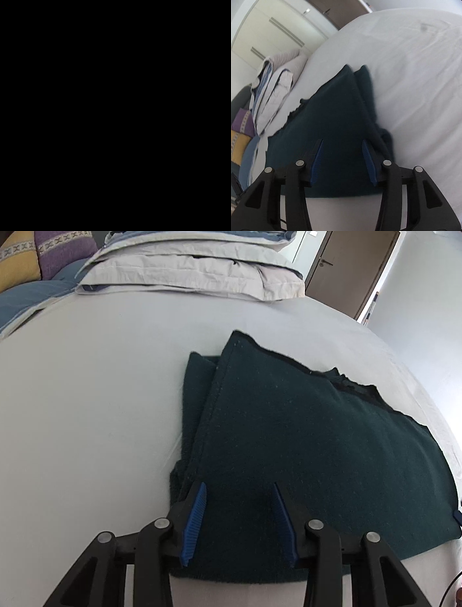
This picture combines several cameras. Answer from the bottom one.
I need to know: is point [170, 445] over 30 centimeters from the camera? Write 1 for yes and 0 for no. 0
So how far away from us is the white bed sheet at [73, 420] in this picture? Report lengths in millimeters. ~152 millimeters.
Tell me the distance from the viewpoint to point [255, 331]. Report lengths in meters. ~0.363 meters.
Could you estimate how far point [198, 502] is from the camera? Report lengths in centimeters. ~9.7 centimeters.
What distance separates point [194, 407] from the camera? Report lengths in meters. ~0.172 meters.
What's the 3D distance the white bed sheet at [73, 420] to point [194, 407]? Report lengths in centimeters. ~12.4 centimeters.
